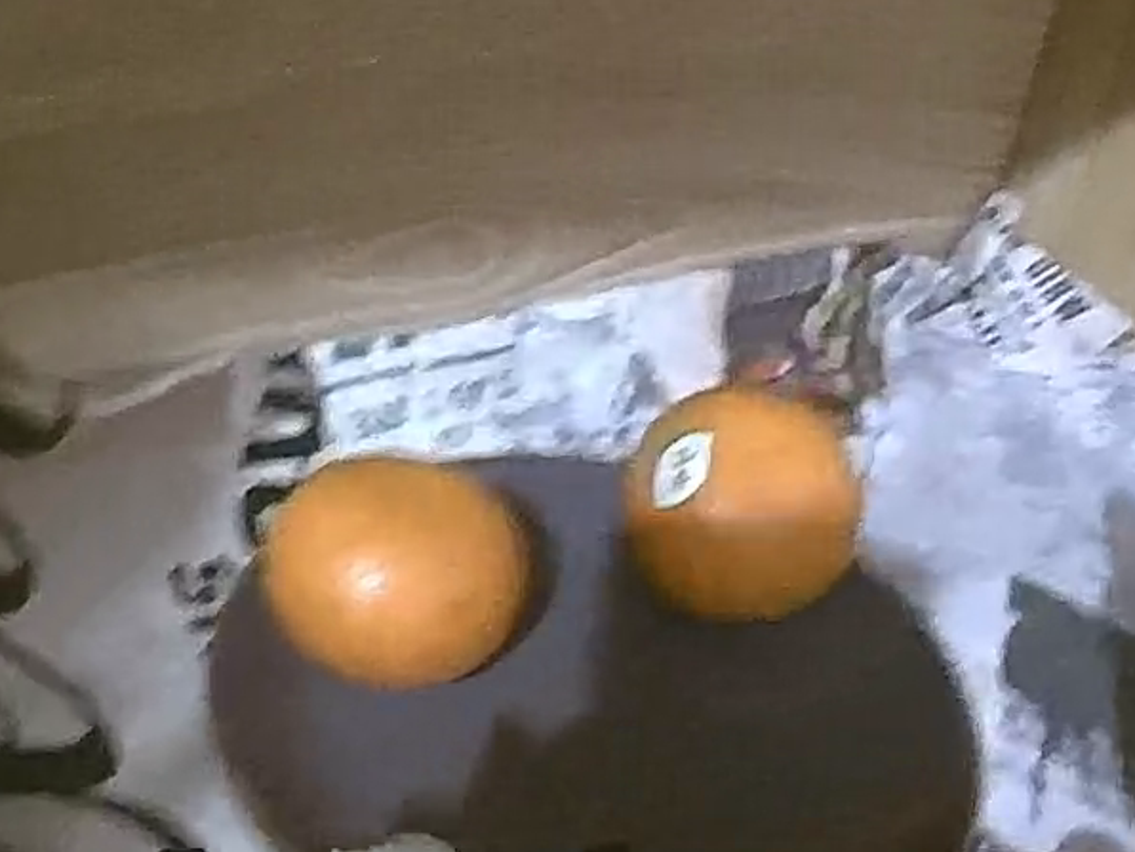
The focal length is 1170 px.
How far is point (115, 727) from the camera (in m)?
0.29
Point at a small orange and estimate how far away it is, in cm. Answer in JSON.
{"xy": [395, 570], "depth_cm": 26.8}
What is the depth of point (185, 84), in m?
0.29
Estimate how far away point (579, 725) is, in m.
0.29
